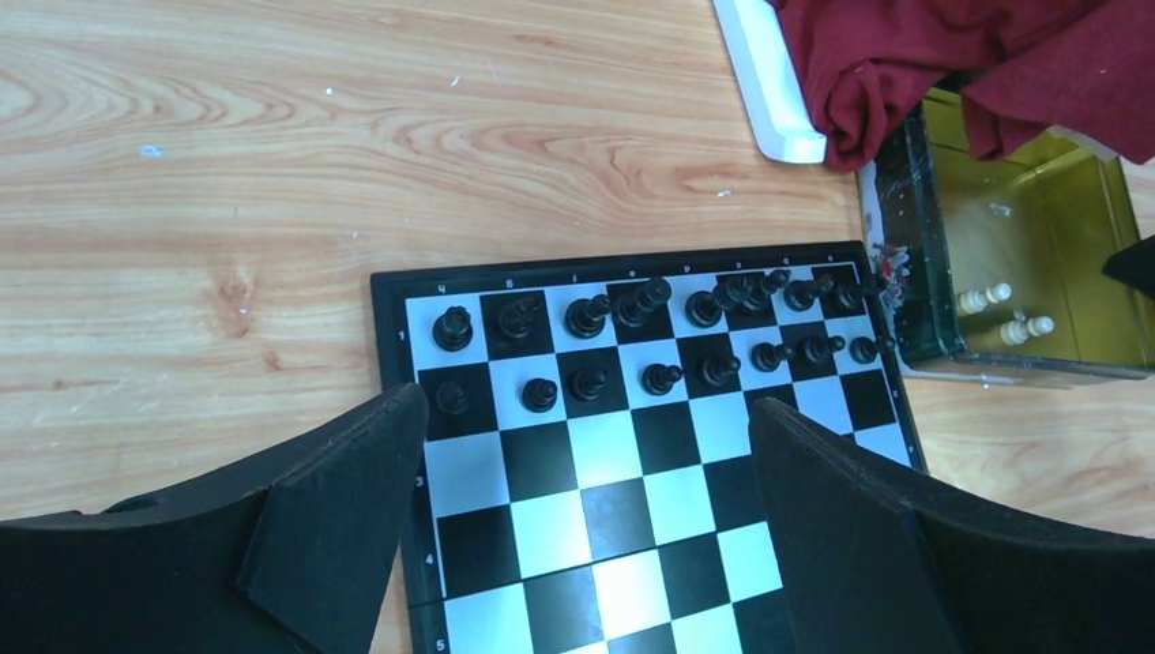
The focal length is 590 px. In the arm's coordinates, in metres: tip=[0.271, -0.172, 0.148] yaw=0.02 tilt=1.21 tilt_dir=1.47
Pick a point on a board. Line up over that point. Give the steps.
Board: at (606, 525)
Going straight down, the gripper lands at: (505, 456)
Gap right in the image ~ 0.047 m
Gap up in the image ~ -0.028 m
Image right, in the arm's axes = (cos(yaw), sin(yaw)) = (cos(0.02), sin(0.02)) = (1.000, 0.020)
Image up, in the arm's axes = (-sin(yaw), cos(yaw)) = (-0.020, 1.000)
Move = gap right * image right + gap up * image up = 0.047 * (1.000, 0.020) + (-0.028) * (-0.020, 1.000) = (0.048, -0.027) m
Target = tip + move = (0.271, -0.172) + (0.048, -0.027) = (0.319, -0.199) m
Length of the move = sqrt(0.048**2 + (-0.027)**2) = 0.055 m
Lined up to begin with (within 0.02 m)? 0.055 >= 0.02, so no
